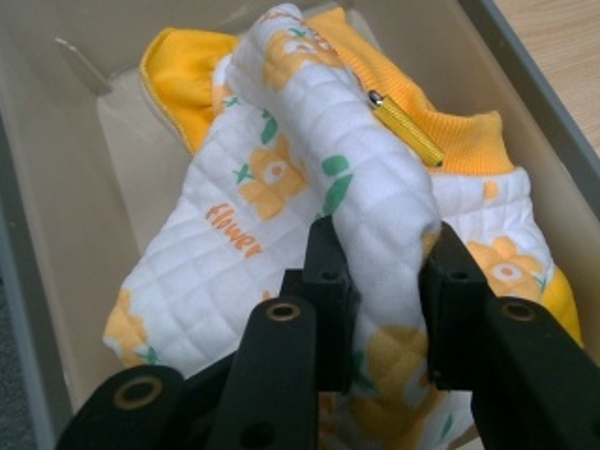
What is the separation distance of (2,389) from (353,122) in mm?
985

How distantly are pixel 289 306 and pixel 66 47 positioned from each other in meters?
0.213

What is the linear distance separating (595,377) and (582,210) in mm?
109

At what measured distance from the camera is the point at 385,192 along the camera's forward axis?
0.265 feet

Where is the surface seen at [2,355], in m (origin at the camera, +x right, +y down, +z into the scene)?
(-0.571, 0.252, 0.835)

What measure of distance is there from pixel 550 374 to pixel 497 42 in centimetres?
14.3

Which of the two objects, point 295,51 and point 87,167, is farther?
point 87,167

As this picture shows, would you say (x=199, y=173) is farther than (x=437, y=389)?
Yes

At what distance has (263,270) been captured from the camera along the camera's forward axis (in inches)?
4.38

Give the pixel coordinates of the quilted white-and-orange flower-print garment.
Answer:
[314, 188]

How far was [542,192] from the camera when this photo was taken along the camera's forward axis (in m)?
0.153

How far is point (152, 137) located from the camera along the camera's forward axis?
0.797 ft

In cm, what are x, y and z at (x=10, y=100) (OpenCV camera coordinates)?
(-11.3, -4.9, 16.9)

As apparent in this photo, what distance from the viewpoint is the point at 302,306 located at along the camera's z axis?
0.240 ft

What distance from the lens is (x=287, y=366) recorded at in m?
0.059

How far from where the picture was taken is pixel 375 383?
0.080 metres

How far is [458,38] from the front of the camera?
0.570 ft
